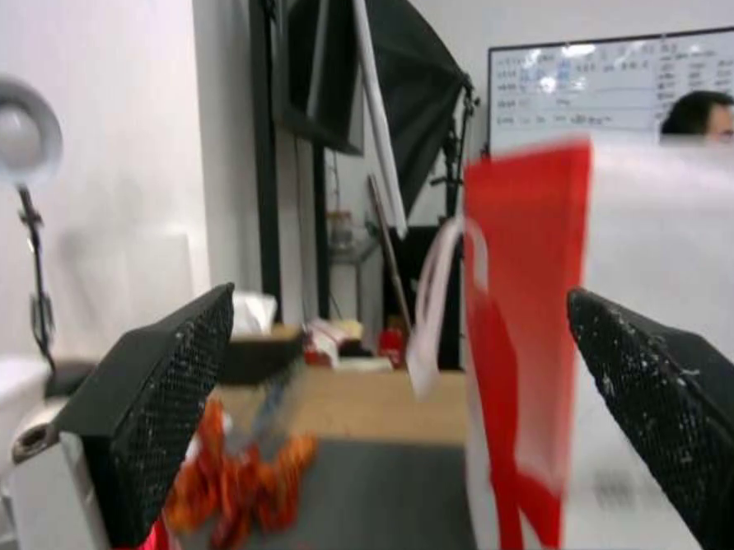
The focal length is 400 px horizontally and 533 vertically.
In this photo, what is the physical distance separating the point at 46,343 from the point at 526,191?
93.8cm

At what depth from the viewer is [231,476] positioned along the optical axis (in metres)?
0.479

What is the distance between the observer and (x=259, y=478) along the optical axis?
47.9 cm

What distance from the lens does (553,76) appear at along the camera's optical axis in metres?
2.356

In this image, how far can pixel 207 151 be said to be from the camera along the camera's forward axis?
0.888m

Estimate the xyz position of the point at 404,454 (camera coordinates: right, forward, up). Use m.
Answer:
(0.055, 0.577, -0.194)

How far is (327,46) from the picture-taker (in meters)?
1.113

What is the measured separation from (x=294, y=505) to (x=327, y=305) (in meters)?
1.144

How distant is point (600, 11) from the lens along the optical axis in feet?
7.831

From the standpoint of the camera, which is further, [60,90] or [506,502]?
[60,90]

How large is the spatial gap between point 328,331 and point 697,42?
2.405m

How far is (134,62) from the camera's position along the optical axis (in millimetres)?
868

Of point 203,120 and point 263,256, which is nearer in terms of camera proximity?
point 203,120

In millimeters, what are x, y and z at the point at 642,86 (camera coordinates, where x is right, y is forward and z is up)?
(1575, 2286, 812)

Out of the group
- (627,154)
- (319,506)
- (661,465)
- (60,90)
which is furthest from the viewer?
(60,90)

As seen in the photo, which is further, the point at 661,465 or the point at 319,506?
the point at 319,506

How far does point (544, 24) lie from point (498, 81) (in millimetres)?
398

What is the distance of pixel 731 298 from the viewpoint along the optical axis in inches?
7.53

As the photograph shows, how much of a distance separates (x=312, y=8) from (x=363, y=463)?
32.98 inches

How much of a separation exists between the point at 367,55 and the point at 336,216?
124.0cm

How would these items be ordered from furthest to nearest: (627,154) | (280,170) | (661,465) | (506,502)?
(280,170), (506,502), (627,154), (661,465)

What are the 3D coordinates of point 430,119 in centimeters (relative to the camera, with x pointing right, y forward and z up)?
(22.0, 138.6, 40.1)

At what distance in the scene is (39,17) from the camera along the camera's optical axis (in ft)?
2.921
